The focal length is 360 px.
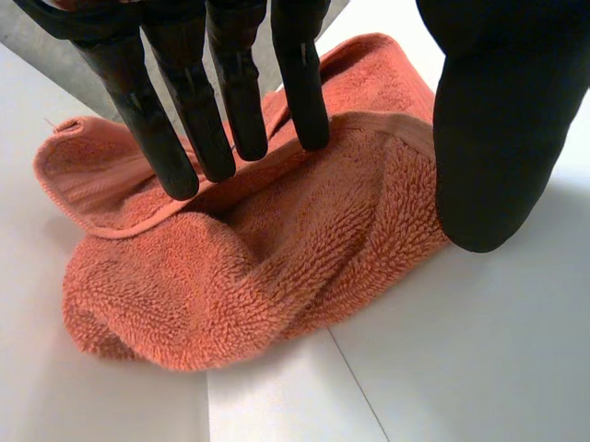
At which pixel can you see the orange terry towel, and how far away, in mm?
[259,267], 135 mm

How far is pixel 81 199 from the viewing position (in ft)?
0.596

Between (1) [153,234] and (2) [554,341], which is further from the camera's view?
(1) [153,234]

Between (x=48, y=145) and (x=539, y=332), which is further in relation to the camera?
(x=48, y=145)

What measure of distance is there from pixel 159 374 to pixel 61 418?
4.8 cm

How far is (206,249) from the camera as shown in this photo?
0.156 meters

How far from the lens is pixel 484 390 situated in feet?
0.274

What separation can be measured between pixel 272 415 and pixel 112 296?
0.256 feet

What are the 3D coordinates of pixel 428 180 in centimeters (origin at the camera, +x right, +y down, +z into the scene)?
(4.2, -1.4, 11.4)

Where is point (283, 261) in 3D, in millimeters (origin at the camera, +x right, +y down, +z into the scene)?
(-5, 13, 131)

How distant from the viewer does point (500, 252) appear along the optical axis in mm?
99

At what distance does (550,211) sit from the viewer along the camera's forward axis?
3.69 inches

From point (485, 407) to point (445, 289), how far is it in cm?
3.2

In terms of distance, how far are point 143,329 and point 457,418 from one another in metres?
0.110

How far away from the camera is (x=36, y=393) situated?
0.412ft

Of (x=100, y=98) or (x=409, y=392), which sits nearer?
(x=409, y=392)

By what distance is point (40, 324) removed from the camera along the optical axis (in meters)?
0.148

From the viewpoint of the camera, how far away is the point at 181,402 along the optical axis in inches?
6.44
